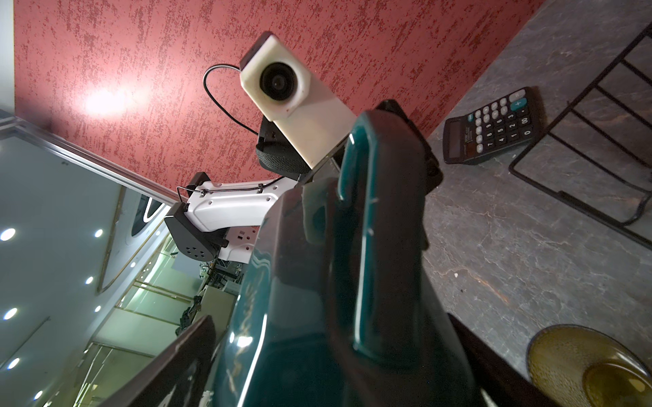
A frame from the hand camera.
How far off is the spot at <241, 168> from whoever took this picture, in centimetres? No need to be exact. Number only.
70
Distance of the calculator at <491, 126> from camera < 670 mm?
Yes
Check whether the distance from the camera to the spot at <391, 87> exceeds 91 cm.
No
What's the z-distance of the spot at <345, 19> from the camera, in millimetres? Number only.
527
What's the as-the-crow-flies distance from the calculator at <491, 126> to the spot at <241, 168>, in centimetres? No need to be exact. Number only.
63
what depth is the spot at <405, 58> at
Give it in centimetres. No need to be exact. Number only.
57
